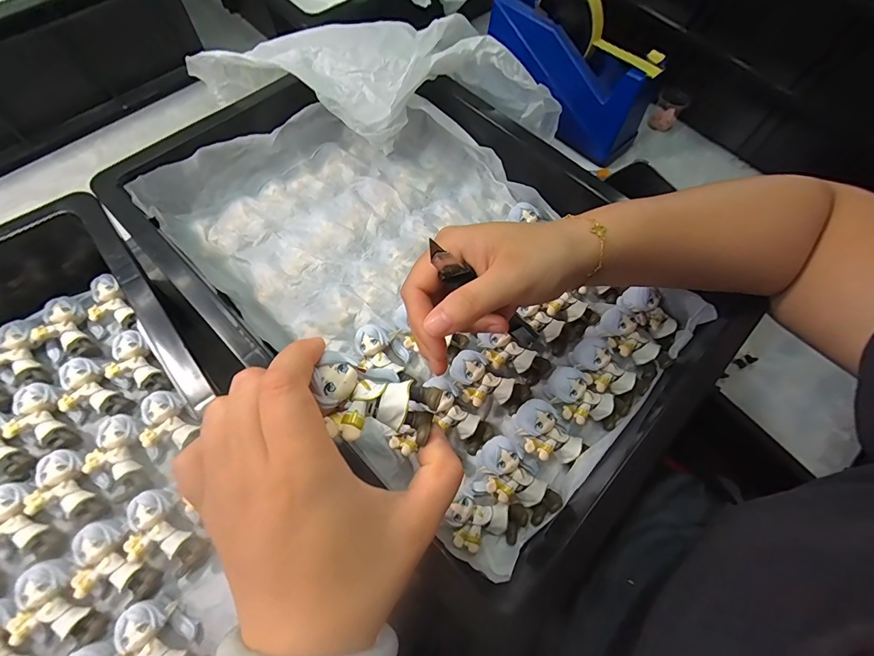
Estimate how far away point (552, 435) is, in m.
0.279
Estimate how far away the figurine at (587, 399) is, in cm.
30.5
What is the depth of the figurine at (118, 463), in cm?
29.4
